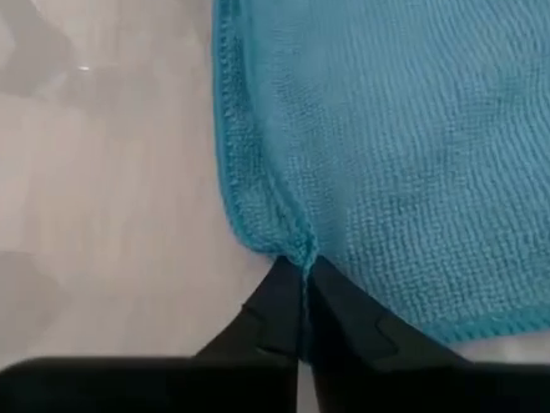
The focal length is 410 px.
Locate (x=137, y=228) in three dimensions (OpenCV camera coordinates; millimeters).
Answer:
(-49, 8, 142)

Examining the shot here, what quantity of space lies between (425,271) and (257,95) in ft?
0.261

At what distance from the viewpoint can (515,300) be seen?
0.107 metres

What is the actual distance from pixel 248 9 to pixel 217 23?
1.3 cm

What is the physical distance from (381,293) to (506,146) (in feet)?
0.188

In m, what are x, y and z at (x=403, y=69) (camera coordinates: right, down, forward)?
(0.042, -0.045, 0.132)

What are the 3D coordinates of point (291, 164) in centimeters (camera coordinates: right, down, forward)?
(0.5, -1.4, 13.1)

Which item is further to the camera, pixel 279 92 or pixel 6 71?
pixel 6 71

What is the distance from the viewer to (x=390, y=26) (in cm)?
13.8

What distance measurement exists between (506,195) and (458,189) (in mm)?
13

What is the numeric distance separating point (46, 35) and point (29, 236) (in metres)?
0.098

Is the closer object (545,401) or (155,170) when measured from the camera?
(545,401)

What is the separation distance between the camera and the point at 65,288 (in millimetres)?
142

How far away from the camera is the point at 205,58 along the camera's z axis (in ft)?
0.516

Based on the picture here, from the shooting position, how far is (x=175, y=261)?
13.5 centimetres

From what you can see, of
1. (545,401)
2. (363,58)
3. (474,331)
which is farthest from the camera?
(363,58)

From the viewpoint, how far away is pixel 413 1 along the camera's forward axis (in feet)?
0.455

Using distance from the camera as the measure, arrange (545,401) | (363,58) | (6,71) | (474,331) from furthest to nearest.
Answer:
(6,71), (363,58), (474,331), (545,401)

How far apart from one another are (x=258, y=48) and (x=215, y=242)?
72 mm

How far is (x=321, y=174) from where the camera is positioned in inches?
5.04

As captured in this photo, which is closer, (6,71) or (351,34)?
(351,34)

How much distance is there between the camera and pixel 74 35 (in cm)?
18.0

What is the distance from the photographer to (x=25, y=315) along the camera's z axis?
0.143 meters
